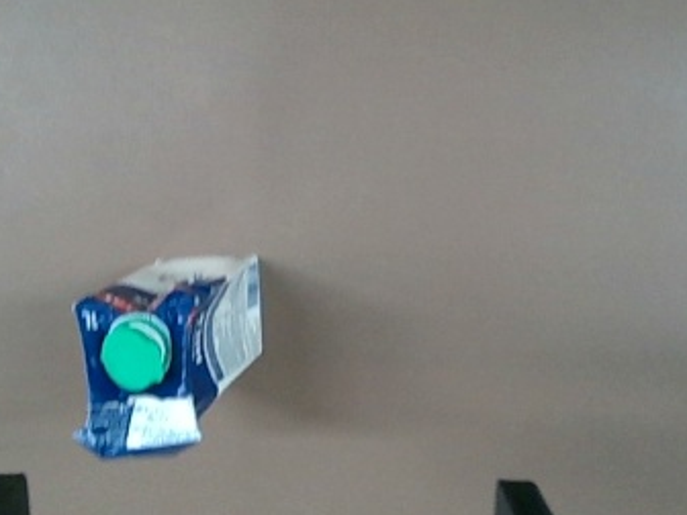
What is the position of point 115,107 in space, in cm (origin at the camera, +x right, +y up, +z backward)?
(-16.3, 10.7, -55.4)

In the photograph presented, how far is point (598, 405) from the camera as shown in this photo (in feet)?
1.845

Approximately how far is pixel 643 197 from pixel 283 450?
0.308m

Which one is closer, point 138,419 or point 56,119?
point 138,419

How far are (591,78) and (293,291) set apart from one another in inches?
10.00

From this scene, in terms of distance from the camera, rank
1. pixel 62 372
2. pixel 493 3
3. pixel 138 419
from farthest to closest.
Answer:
pixel 62 372
pixel 493 3
pixel 138 419

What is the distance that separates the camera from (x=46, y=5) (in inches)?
21.60

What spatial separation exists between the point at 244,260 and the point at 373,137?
0.407 ft

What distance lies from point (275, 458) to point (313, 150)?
0.728ft

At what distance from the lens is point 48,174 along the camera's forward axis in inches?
22.06

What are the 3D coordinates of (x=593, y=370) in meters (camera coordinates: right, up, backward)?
(0.174, -0.078, -0.560)

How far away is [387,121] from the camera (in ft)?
1.801

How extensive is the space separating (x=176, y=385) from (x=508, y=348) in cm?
26.6

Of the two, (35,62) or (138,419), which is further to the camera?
(35,62)

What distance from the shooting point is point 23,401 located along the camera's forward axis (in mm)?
576

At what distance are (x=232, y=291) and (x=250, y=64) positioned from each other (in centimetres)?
17.1

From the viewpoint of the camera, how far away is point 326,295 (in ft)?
1.843

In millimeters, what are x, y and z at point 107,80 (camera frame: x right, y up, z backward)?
(-168, 126, -552)

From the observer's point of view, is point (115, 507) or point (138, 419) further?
point (115, 507)

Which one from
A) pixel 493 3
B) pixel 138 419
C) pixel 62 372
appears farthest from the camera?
pixel 62 372

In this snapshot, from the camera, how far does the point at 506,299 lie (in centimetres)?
55.8

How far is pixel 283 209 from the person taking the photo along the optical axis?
55.7 cm

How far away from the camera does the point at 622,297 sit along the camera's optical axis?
555 mm
